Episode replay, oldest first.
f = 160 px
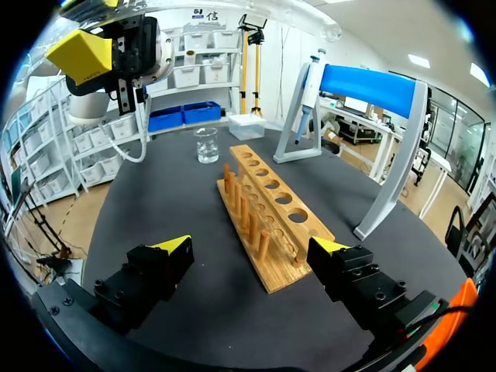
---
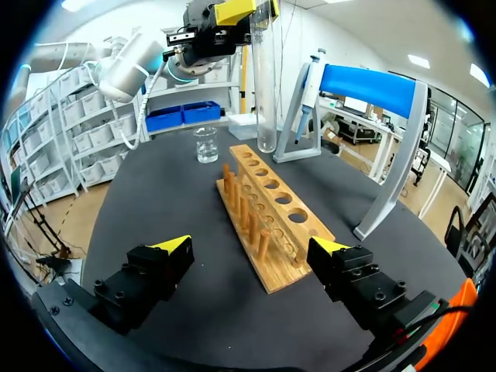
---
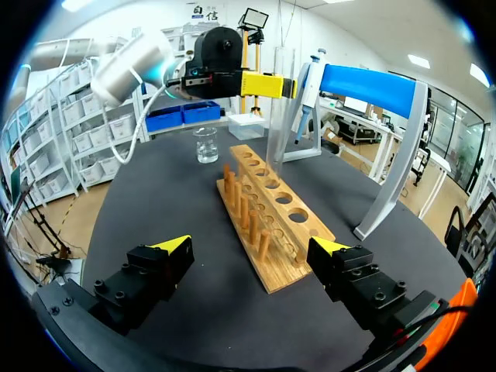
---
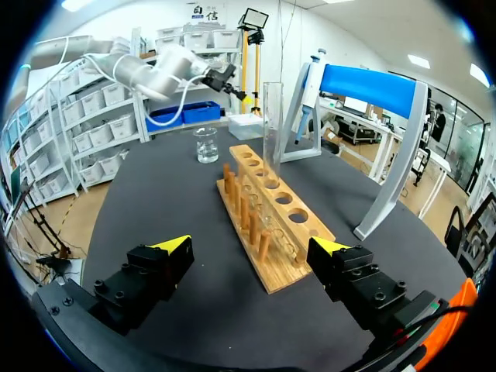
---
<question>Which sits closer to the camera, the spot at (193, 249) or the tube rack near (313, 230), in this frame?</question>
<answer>tube rack near (313, 230)</answer>
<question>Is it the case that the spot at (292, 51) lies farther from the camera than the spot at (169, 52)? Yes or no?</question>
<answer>yes</answer>
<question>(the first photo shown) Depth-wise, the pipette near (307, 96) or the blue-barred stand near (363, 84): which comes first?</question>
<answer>blue-barred stand</answer>
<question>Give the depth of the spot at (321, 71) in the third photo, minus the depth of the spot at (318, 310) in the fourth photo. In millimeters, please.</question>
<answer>121</answer>
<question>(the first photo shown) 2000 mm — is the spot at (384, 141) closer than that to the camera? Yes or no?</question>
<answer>yes</answer>
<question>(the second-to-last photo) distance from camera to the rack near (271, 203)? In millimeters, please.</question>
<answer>182</answer>
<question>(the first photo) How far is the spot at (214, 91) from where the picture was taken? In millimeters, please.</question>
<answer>2029</answer>
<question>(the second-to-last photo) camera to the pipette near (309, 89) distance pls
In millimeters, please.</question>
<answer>282</answer>
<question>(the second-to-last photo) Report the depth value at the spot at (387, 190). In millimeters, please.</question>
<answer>182</answer>
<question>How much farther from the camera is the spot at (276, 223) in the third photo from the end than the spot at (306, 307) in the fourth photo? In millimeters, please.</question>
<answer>101</answer>
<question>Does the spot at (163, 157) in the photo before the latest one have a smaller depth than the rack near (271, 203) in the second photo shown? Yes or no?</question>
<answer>no</answer>
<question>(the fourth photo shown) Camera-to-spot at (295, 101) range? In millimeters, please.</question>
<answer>357</answer>
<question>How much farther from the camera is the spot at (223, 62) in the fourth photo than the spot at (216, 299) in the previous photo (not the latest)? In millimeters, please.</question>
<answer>1185</answer>
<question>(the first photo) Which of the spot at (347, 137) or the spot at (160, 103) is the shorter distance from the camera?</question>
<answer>spot at (160, 103)</answer>
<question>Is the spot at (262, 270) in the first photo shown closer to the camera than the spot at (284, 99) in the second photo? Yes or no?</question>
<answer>yes</answer>
